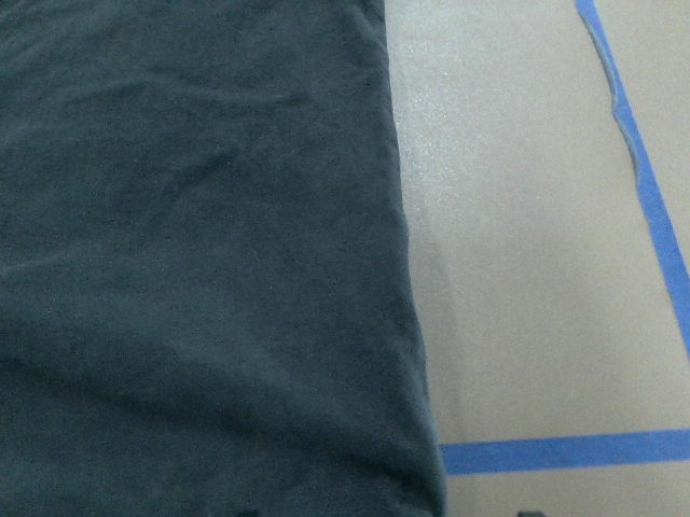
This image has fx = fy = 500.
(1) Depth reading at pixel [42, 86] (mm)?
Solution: roughly 230 mm
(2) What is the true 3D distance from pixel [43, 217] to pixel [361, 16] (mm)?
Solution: roughly 172 mm
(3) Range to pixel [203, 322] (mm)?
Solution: roughly 182 mm
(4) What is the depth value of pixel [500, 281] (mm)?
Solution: roughly 194 mm
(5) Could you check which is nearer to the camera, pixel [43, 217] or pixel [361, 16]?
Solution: pixel [43, 217]
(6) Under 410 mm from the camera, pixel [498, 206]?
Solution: yes
